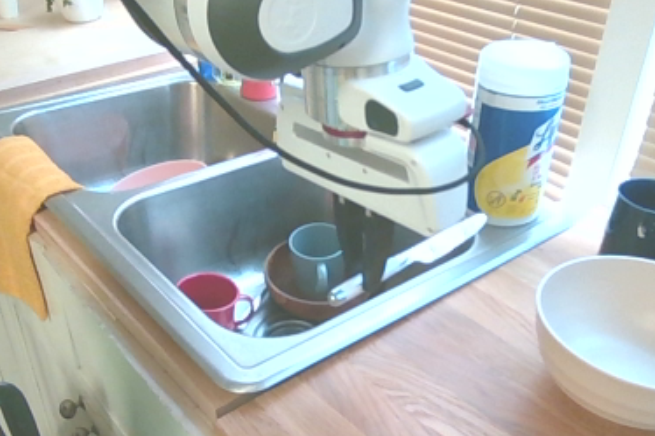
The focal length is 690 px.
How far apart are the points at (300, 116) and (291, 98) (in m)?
0.02
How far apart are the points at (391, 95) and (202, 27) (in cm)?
14.3
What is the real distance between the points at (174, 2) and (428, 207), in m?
0.23
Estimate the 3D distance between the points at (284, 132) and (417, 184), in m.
0.17
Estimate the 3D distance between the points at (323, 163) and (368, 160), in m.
0.06
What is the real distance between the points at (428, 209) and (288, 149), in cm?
18.0
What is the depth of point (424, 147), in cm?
50.4
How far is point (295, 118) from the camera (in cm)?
62.3
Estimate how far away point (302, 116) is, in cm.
61.5
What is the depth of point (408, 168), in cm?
52.7
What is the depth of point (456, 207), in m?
0.54
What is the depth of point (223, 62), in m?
0.47
